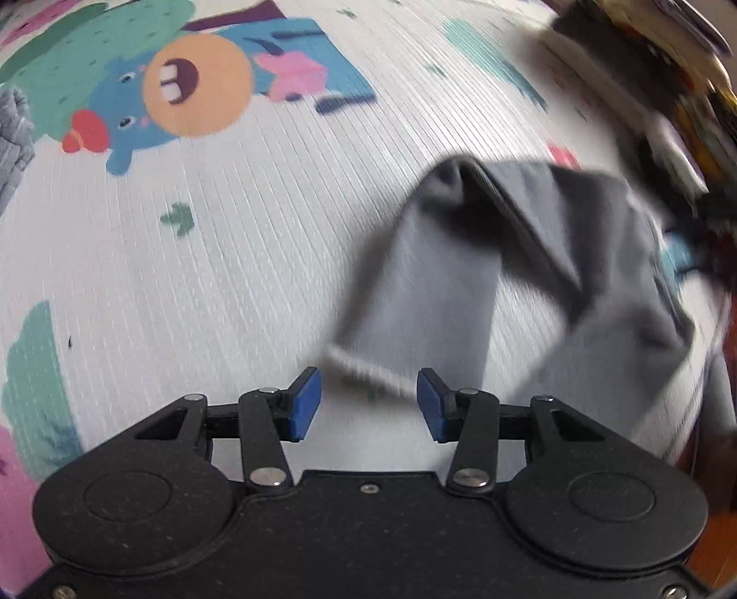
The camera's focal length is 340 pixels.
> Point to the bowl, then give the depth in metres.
This image doesn't seem to have a bowl in it.
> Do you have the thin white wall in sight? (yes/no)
No.
> Determine whether the mat at x=206, y=258 is positioned at a distance of less than 0.12 m from the camera. (yes/no)
No.
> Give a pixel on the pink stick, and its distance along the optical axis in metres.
I don't see any pink stick in this image.
